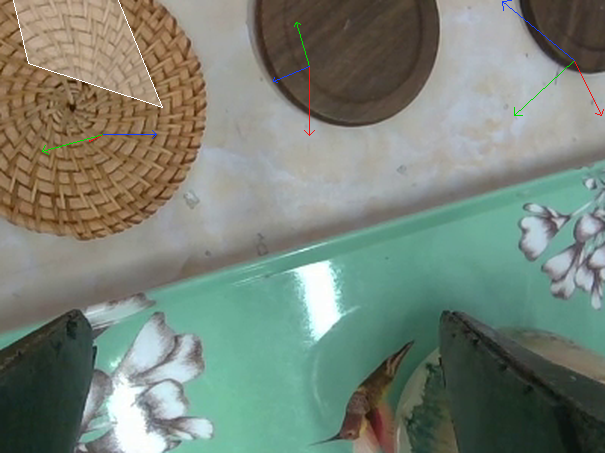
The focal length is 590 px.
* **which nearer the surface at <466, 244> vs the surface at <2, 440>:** the surface at <2, 440>
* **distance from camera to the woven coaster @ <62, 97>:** 22.9 cm
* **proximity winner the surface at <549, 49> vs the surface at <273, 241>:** the surface at <273, 241>
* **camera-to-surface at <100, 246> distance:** 24.1 cm
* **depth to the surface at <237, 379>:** 26.2 cm
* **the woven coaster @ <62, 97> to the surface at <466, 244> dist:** 20.0 cm
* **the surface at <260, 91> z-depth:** 26.3 cm
